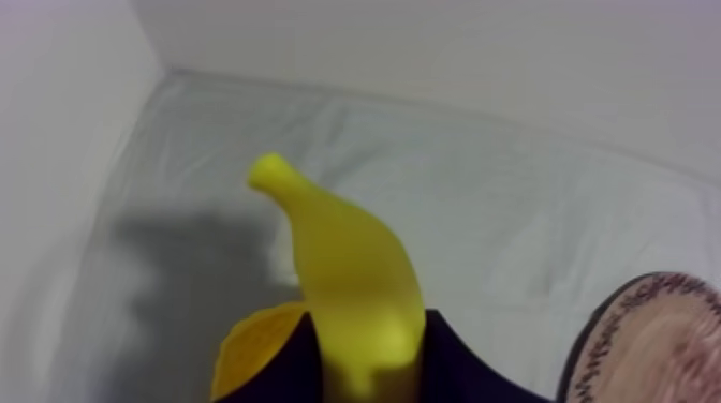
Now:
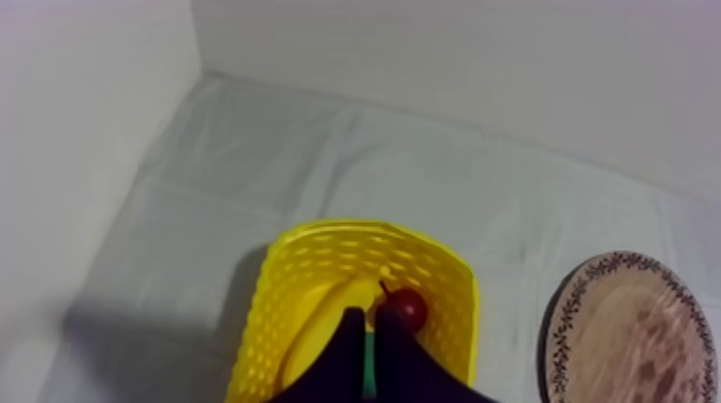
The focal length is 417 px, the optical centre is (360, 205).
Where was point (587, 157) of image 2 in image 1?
[630, 147]
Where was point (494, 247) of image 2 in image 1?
[514, 278]
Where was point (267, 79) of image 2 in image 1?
[238, 71]
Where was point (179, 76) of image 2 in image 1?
[135, 82]
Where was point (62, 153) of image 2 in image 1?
[0, 227]
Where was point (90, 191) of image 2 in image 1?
[46, 248]
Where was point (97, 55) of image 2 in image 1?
[13, 104]
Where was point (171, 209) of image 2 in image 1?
[138, 250]
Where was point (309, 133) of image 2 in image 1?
[288, 139]
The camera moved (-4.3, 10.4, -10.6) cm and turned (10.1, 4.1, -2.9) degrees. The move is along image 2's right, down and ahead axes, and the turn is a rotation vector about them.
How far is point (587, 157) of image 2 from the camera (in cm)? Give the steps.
Match in image 1: (630, 147)
Lens distortion: too large to triangulate
Depth by eye ≈ 60.2 cm
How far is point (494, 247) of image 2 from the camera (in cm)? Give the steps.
Match in image 1: (514, 278)
Lens distortion: too large to triangulate
Depth by eye ≈ 50.9 cm
